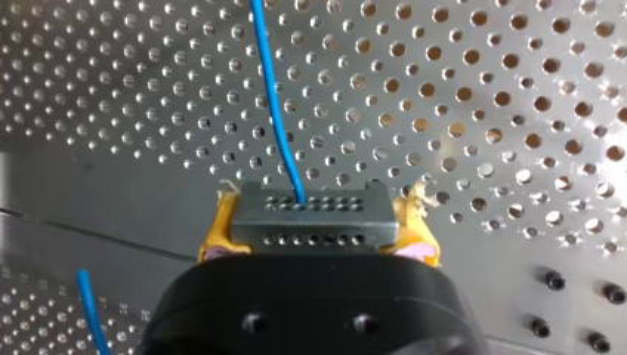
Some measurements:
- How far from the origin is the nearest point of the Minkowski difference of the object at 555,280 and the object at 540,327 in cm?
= 2.0
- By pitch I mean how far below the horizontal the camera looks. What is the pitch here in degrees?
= 70
